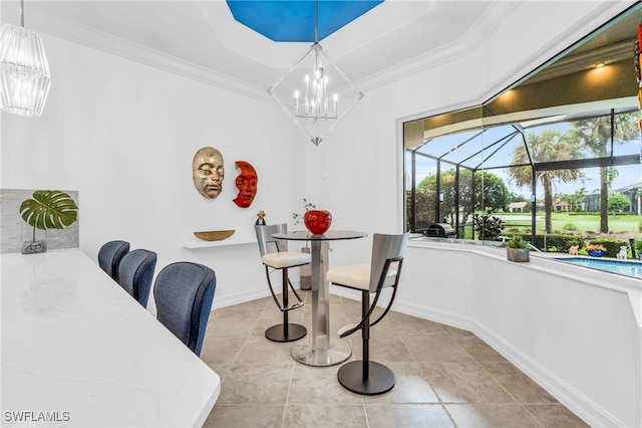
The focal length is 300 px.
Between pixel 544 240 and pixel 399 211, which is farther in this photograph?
pixel 399 211

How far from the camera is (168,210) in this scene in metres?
3.20

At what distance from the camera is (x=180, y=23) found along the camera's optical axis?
2.67 metres

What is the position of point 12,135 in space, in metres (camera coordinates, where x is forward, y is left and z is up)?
(2.33, 2.44, 0.62)

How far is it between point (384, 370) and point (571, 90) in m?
2.36

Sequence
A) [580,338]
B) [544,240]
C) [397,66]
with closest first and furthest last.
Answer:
[580,338]
[544,240]
[397,66]

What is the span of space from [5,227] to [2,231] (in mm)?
35

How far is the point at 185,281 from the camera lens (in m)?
1.10

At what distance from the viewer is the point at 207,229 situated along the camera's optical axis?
3514 millimetres

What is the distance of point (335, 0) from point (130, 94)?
219cm

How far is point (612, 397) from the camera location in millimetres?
1559

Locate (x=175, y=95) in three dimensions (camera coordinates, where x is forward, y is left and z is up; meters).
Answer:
(3.28, 1.62, 1.31)

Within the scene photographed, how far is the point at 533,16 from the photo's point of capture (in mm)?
2125

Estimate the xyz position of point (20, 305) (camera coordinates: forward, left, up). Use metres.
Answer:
(0.98, 1.00, -0.31)

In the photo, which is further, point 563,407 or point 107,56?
point 107,56

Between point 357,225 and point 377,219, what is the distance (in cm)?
32

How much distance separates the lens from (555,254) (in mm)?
2129

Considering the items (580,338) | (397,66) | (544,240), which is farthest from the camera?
(397,66)

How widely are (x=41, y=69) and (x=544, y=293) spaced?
3478 mm

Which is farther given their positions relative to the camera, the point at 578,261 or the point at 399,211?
the point at 399,211

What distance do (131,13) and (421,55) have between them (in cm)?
278

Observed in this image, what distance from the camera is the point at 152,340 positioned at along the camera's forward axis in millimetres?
714

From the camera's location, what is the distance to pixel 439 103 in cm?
315
